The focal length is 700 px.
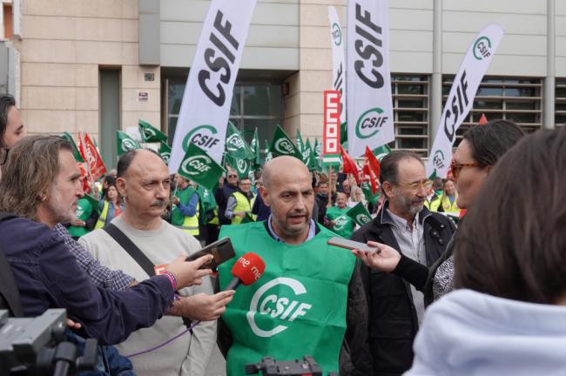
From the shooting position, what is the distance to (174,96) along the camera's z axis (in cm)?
2770

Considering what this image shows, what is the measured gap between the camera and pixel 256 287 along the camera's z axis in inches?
137

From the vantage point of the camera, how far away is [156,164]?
3980mm

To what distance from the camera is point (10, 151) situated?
113 inches

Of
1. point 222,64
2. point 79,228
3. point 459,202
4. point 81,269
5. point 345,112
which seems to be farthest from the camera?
point 345,112

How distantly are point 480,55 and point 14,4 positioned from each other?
18469 mm

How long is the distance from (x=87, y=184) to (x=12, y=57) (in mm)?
13488

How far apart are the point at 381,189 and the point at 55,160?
2184 mm

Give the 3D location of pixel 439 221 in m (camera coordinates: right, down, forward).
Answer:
(0.92, 0.20, 4.13)

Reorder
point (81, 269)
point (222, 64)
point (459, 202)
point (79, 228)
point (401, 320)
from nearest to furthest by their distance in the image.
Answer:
point (81, 269)
point (459, 202)
point (401, 320)
point (222, 64)
point (79, 228)

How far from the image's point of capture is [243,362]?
3439mm

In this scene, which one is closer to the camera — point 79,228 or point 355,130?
point 355,130

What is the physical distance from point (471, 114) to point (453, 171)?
25880 mm

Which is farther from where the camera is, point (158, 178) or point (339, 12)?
point (339, 12)

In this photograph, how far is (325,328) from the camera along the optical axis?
3.43 m

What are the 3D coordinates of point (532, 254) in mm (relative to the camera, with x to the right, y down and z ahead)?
(384, 103, 1084)

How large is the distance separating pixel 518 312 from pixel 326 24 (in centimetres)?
2568

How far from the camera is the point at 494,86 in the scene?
28219mm

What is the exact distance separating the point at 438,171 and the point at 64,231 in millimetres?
8450

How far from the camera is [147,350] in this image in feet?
11.5

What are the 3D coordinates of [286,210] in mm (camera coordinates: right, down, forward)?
(15, 113, 3572)

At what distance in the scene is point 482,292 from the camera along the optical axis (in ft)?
3.75
